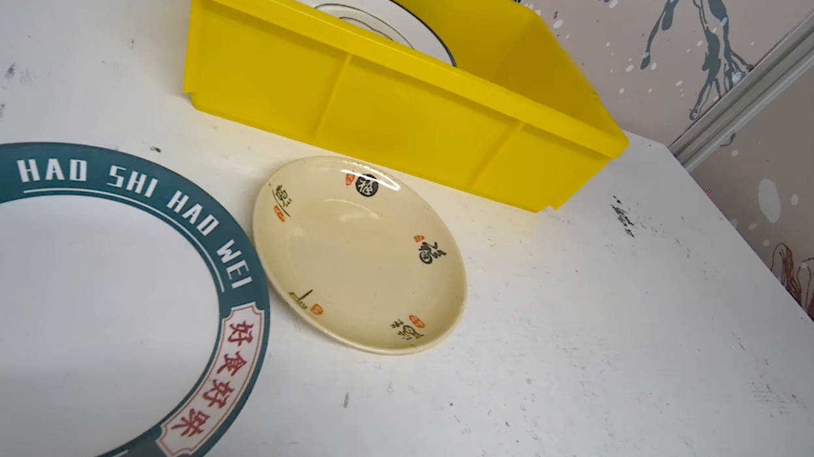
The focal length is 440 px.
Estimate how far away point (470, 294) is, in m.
0.331
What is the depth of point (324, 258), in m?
0.290
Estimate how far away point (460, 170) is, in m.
0.390
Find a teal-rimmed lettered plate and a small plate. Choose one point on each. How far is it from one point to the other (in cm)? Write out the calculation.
Teal-rimmed lettered plate: at (6, 330), depth ≈ 18.8 cm
Small plate: at (359, 254), depth ≈ 30.5 cm
Gap across the image ≈ 15.2 cm
Depth gap = 30.5 - 18.8 = 11.7 cm
Distance = √(gap across the image² + depth gap²) = √(15.2² + 11.7²) = 19.2 cm
